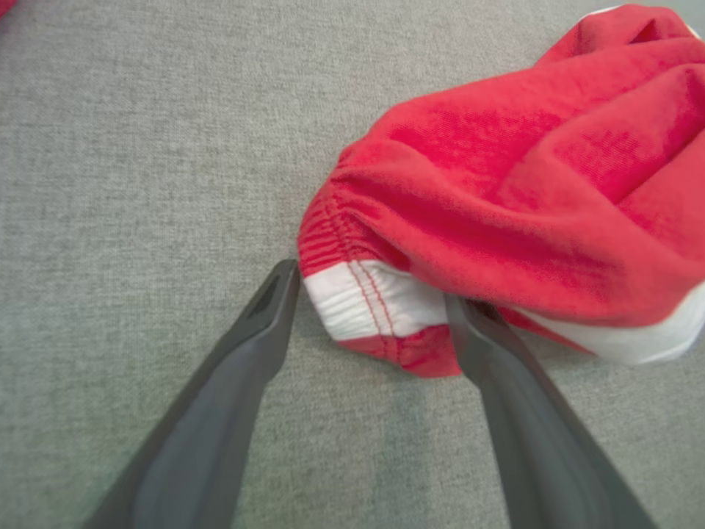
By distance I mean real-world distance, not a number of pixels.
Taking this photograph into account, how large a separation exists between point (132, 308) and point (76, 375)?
0.069 ft

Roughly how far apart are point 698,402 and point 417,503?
14.4 centimetres

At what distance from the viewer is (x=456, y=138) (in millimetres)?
106

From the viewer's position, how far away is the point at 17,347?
90 mm

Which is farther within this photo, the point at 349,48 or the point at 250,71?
the point at 349,48

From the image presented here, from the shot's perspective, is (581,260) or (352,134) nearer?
(581,260)

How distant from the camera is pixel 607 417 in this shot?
137 millimetres

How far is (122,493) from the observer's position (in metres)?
0.053

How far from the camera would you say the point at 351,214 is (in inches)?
3.60

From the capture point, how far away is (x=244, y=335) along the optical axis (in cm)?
7.9

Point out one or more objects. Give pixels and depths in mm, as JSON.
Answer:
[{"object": "garment", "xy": [548, 168], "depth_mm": 88}]

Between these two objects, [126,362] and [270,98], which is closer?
[126,362]

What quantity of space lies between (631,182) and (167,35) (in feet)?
0.548

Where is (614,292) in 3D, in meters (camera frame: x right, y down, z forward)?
(0.057, 0.006, 0.077)

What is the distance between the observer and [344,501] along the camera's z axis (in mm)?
103

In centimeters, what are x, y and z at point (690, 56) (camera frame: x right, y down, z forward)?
(13.2, -8.1, 12.8)

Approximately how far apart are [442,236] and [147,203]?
0.289 ft

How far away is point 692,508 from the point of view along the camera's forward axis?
0.462ft
